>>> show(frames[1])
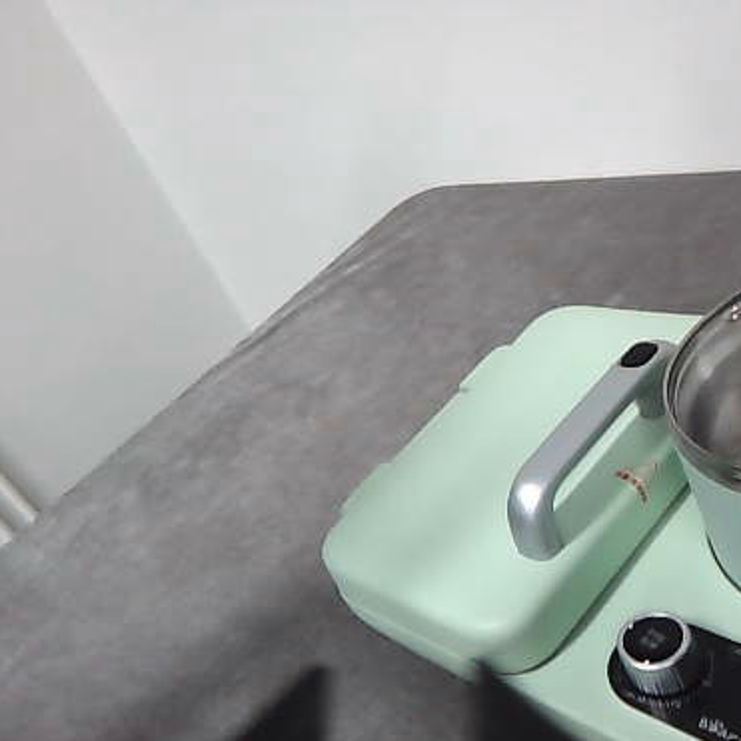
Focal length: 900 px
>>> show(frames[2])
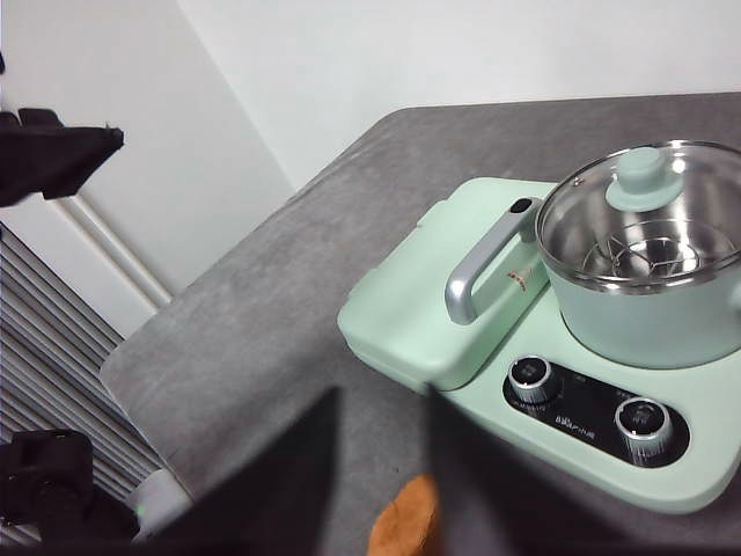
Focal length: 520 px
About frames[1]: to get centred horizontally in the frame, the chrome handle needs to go left.
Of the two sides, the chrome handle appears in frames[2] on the right.
